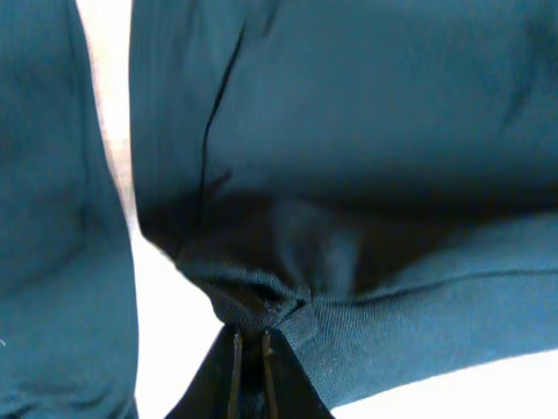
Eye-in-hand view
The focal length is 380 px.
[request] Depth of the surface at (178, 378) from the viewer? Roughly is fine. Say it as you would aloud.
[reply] thirty-three centimetres
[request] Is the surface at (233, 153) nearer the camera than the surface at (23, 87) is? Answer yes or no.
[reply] no
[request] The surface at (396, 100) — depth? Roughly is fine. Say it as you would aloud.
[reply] thirty-two centimetres
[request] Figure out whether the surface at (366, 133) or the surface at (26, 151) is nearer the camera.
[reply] the surface at (26, 151)
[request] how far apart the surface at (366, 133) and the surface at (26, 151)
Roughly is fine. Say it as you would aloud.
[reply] twenty-five centimetres
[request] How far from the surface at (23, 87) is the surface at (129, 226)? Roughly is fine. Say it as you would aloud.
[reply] twelve centimetres
